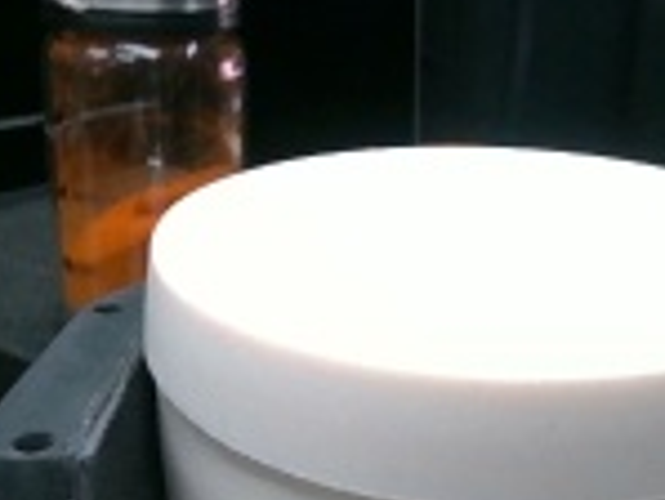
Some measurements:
How far from the camera would you say the spot at (87, 78) is? Measure in cm. 26.8 centimetres.
Please determine how far apart the spot at (488, 20) and the orange jar @ (145, 113) are. Measure in cm. 151.3 centimetres.
How big is the depth gap between the orange jar @ (145, 113) and the spot at (265, 203)? Measure in cm. 17.9 centimetres.
In this picture, how far from the camera is the spot at (488, 20)? Measure in cm. 170.0 centimetres.
Depth estimate for the spot at (60, 234), please. Measure in cm. 28.7 centimetres.
